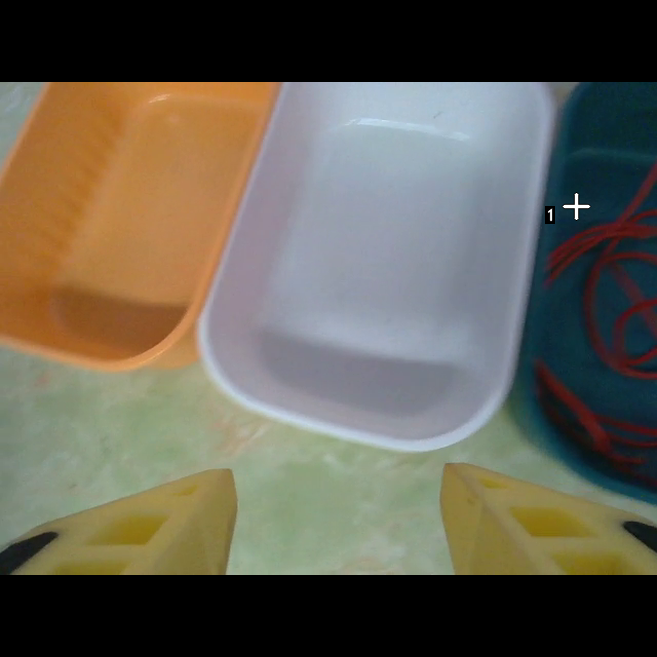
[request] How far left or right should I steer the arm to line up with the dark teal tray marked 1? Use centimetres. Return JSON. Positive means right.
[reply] {"right_cm": 16.8}
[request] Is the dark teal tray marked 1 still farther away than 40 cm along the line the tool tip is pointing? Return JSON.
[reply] {"answer": false}
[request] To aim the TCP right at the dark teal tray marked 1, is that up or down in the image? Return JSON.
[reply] {"answer": "up"}
